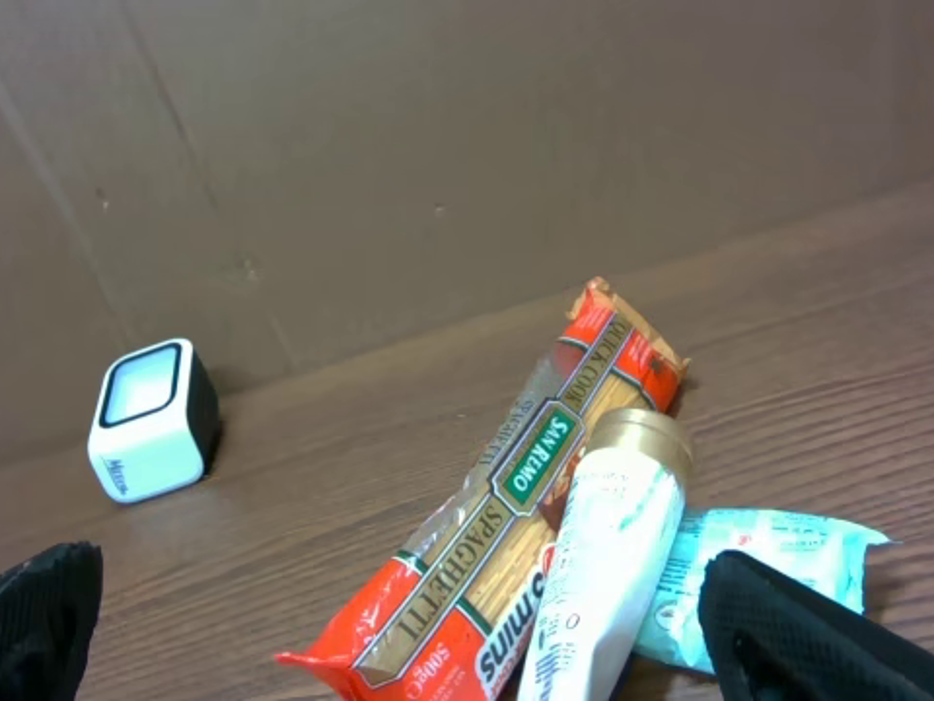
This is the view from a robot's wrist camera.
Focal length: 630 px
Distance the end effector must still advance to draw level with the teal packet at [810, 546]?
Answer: Looking down the gripper's axis, the fingertips are behind the teal packet at [810, 546] by 12.2 cm.
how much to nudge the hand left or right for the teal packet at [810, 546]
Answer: Taken left-right from the claw, the teal packet at [810, 546] is located 16.2 cm right.
